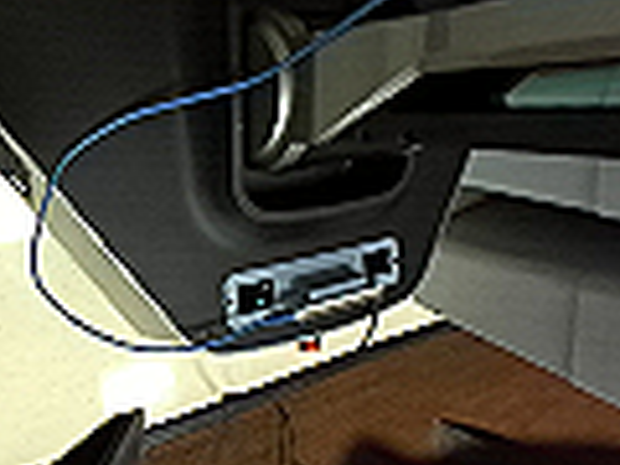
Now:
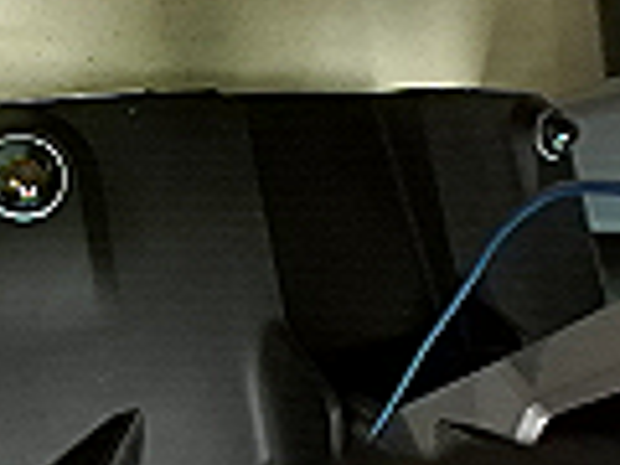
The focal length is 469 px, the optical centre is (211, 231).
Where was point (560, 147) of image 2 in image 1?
out of view
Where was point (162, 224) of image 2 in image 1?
out of view
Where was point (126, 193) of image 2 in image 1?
out of view
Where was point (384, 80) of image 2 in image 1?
out of view
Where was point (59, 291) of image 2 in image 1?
out of view
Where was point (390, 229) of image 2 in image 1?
out of view
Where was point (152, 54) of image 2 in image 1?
out of view
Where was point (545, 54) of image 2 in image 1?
out of view
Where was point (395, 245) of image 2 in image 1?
out of view
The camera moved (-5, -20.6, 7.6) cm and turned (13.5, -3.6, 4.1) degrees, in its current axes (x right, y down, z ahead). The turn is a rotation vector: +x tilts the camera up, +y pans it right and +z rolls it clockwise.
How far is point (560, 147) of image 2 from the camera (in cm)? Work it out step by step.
Same point in image 1: out of view, so can't triangulate
Depth by eye ≈ 50.4 cm
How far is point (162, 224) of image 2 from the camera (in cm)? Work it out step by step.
Same point in image 1: out of view, so can't triangulate
Depth by eye ≈ 33.9 cm
